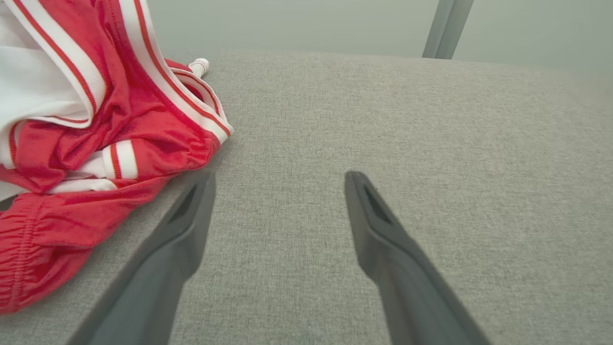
In this picture, how far from the camera is the garment @ x=65, y=128, in metres? Answer skip if you can't see it.
0.175

Estimate the camera's range to the spot at pixel x=42, y=264. Use metres.
0.138

